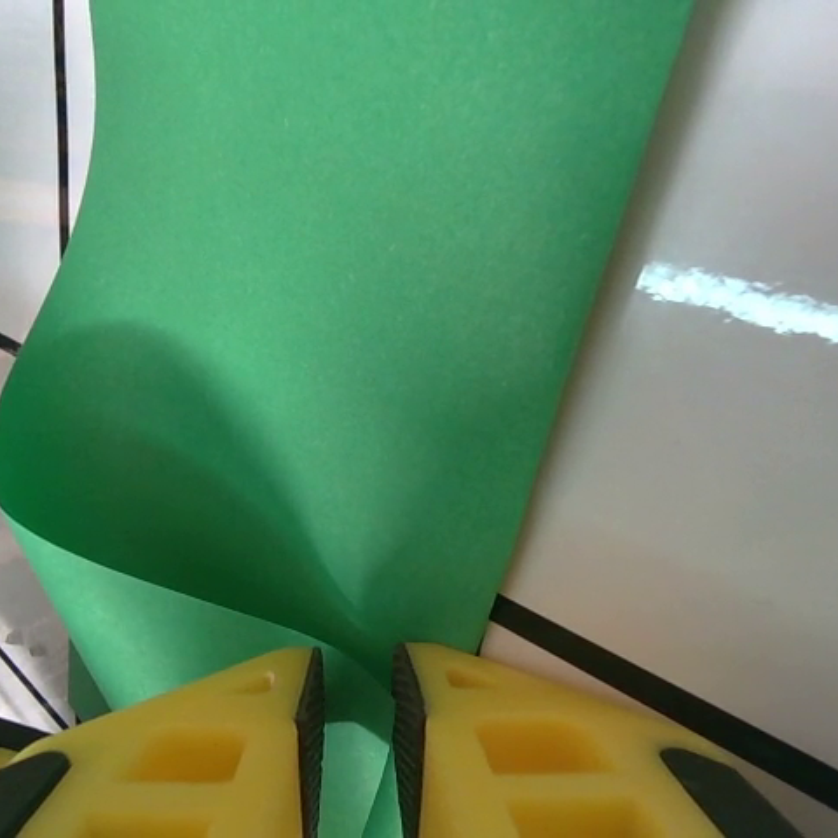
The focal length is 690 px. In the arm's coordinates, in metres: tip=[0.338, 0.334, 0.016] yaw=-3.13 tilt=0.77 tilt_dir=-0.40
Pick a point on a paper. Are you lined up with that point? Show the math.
Paper: at (348, 262)
Going straight down, the gripper lands at: (367, 677)
Gap right in the image ≈ 0.002 m
Gap up in the image ≈ 0.055 m
Image right, in the arm's axes = (cos(yaw), sin(yaw)) = (cos(-3.13), sin(-3.13)) = (-1.000, -0.012)
Image up, in the arm's axes = (-sin(yaw), cos(yaw)) = (0.012, -1.000)
Move = gap right · image right + gap up · image up = 0.002 · (-1.000, -0.012) + 0.055 · (0.012, -1.000) = (-0.001, -0.055) m
New position = tip + move = (0.338, 0.334) + (-0.001, -0.055) = (0.337, 0.279) m
Length of the move = √((-0.001)² + (-0.055)²) = 0.055 m
Lined up (within 0.02 m)? 0.055 ≥ 0.02, so no
